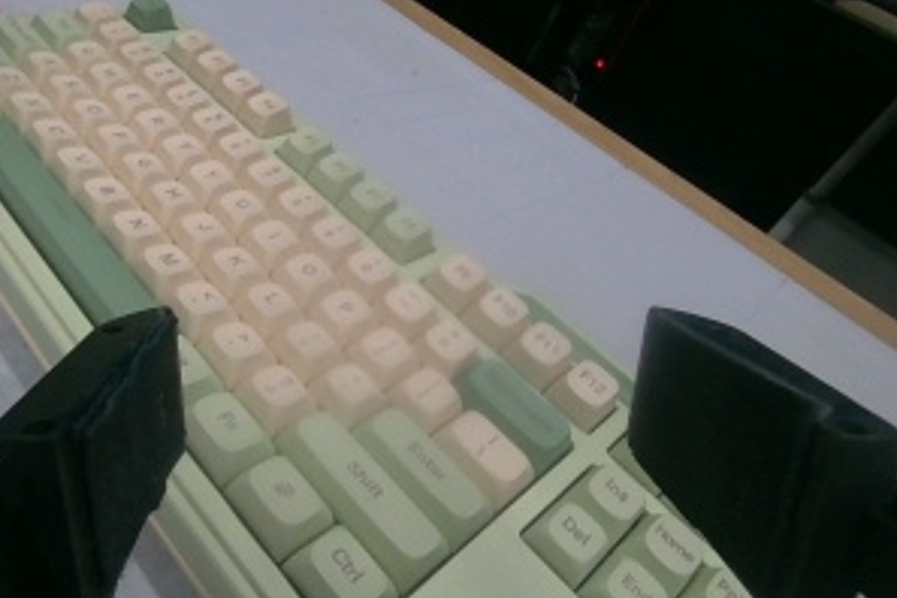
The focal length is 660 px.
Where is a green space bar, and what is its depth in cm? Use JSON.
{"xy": [101, 282], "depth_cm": 18.9}
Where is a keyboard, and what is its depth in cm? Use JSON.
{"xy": [430, 539], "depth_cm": 15.8}
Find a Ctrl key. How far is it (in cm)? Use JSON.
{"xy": [336, 575], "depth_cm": 14.7}
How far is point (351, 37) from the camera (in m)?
0.459
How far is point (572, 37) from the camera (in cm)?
178.8
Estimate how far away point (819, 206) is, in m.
1.416
